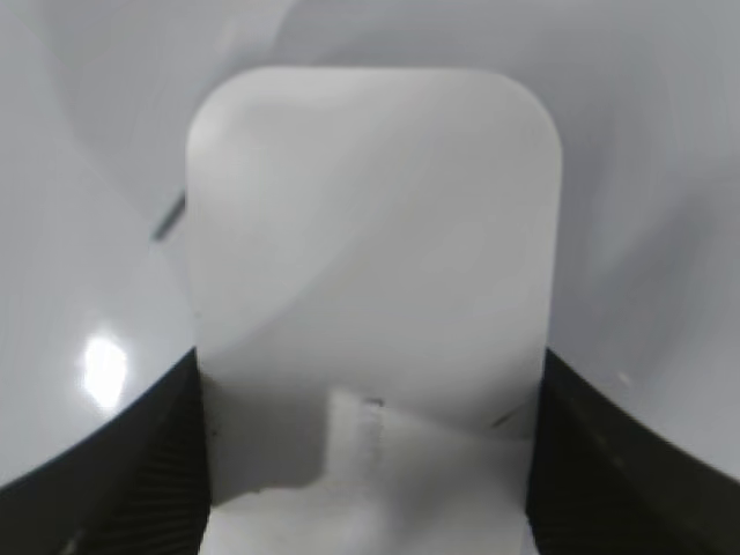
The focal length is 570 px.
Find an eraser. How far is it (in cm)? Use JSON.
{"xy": [370, 243], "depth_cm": 9.2}
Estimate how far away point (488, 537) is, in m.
0.104
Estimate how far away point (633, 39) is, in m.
0.120
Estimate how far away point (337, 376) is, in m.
0.097
